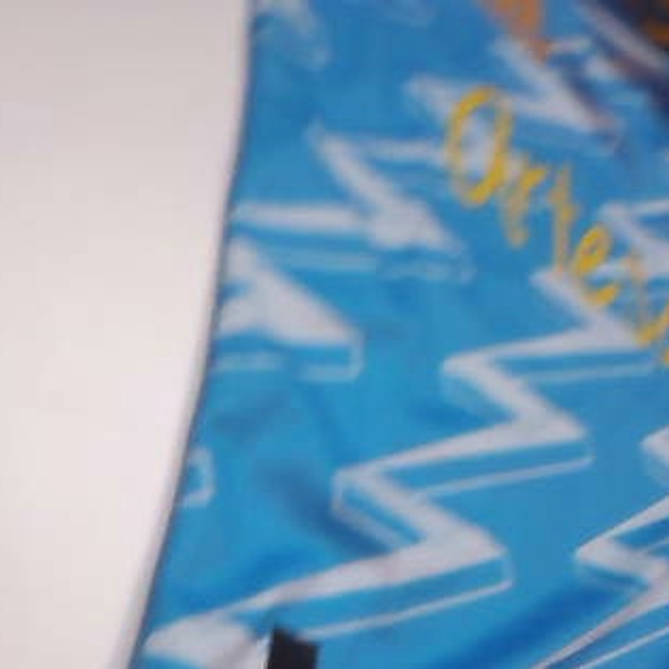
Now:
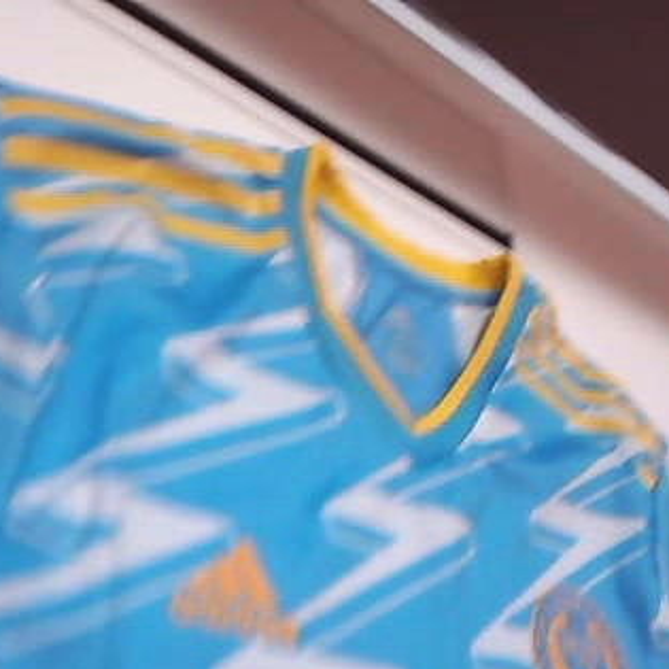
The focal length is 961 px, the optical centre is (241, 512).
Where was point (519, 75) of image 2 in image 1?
out of view
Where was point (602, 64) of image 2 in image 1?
out of view
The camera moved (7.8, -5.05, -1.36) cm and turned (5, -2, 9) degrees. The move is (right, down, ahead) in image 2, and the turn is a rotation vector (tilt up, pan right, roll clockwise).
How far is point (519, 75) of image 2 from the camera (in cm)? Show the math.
In image 1: out of view, so can't triangulate
Estimated depth ≈ 60.9 cm
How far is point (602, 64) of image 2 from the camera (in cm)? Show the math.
In image 1: out of view, so can't triangulate
Estimated depth ≈ 59.7 cm
